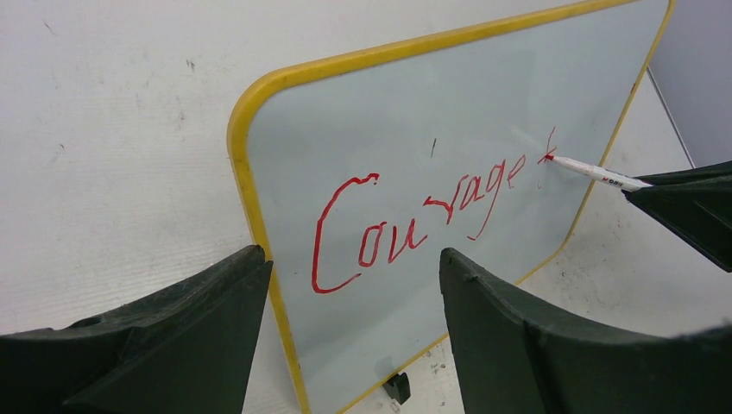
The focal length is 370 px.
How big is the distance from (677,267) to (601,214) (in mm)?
162

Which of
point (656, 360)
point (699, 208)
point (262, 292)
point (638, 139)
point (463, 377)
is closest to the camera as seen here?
point (656, 360)

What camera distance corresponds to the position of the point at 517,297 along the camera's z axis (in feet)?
0.299

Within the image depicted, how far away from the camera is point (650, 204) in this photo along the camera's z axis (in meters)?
0.270

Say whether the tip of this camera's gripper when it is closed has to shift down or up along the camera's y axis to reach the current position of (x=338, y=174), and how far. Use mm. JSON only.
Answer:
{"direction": "up", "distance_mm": 33}

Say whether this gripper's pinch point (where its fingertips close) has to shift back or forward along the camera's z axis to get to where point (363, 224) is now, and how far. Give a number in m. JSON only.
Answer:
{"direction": "forward", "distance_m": 0.046}

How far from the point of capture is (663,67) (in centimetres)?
75.2

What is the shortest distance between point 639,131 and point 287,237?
709 millimetres

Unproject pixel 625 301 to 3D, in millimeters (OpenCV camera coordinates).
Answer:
(354, 122, 500)

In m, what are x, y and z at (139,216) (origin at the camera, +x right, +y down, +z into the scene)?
(-0.191, 0.004, 0.316)

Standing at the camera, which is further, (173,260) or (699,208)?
(173,260)

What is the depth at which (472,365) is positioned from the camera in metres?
0.102

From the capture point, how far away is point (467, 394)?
10.8cm

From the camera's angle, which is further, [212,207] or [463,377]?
[212,207]

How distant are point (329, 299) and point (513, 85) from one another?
162 millimetres

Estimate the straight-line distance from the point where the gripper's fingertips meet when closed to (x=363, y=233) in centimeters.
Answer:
5.1

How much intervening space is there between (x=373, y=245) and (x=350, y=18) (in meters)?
0.369

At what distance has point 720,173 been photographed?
0.266 m

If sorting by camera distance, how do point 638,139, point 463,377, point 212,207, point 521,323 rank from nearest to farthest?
point 521,323 → point 463,377 → point 212,207 → point 638,139

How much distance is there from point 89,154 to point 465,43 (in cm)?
31.7

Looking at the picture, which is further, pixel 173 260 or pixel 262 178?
pixel 173 260

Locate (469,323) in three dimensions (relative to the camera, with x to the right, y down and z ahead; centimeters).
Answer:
(3.0, 3.2, 10.5)

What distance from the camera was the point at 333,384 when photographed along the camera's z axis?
0.877 feet

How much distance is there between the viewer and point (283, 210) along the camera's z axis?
0.517ft

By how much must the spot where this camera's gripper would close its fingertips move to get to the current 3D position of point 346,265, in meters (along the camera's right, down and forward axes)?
(-0.004, 0.012, 0.055)

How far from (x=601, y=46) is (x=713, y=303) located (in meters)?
0.557

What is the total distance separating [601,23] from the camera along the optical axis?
0.788ft
